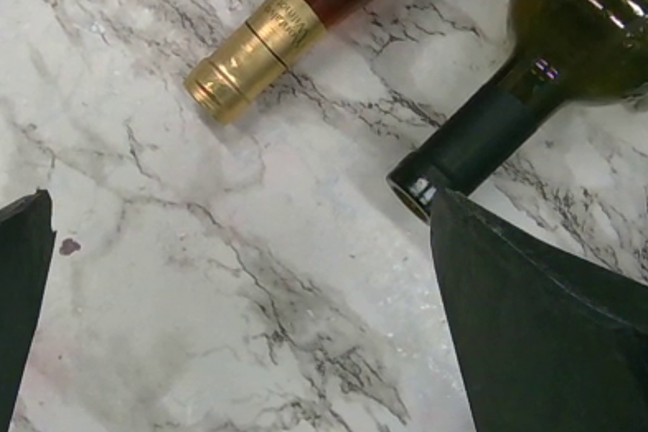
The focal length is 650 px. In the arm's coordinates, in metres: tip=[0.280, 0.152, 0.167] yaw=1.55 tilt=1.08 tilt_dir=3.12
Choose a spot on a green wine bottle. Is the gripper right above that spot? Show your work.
Green wine bottle: pixel (605, 22)
Where the gripper would land: (256, 237)
Gap right in the picture: about 0.136 m
Gap up in the picture: about 0.076 m
Picture right, in the arm's axes = (cos(yaw), sin(yaw)) = (cos(1.55), sin(1.55)) = (0.021, 1.000)
Picture up, in the arm's axes = (-sin(yaw), cos(yaw)) = (-1.000, 0.021)
Move = gap right * picture right + gap up * picture up = 0.136 * (0.021, 1.000) + 0.076 * (-1.000, 0.021) = (-0.073, 0.138) m
New position = tip + move = (0.280, 0.152) + (-0.073, 0.138) = (0.207, 0.290) m
Distance to move = sqrt((-0.073)^2 + 0.138^2) = 0.156 m
Lined up (within 0.02 m)? 0.156 >= 0.02, so no
